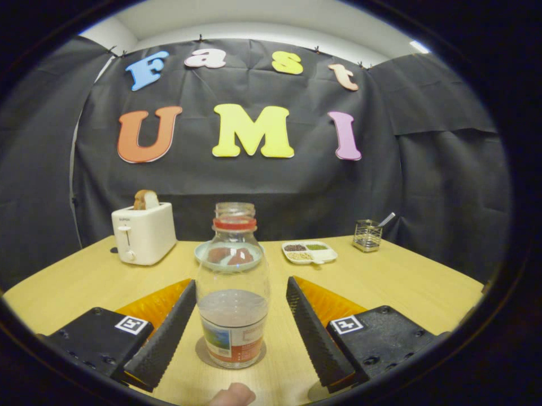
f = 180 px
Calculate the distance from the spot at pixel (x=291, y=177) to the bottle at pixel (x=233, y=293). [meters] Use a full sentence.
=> In the real scene, the spot at pixel (x=291, y=177) and the bottle at pixel (x=233, y=293) are separated by 0.686 meters, point to point.
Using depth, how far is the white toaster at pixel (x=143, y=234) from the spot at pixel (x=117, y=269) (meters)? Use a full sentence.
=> The distance from the white toaster at pixel (x=143, y=234) to the spot at pixel (x=117, y=269) is 0.137 meters.
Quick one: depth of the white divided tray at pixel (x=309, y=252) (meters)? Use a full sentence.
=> Relative to the camera, the white divided tray at pixel (x=309, y=252) sits at a depth of 0.522 meters.
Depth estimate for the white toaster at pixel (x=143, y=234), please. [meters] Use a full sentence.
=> Relative to the camera, the white toaster at pixel (x=143, y=234) sits at a depth of 0.358 meters.
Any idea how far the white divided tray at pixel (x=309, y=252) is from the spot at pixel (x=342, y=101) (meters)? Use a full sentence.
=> The Euclidean distance from the white divided tray at pixel (x=309, y=252) to the spot at pixel (x=342, y=101) measures 0.938 meters.
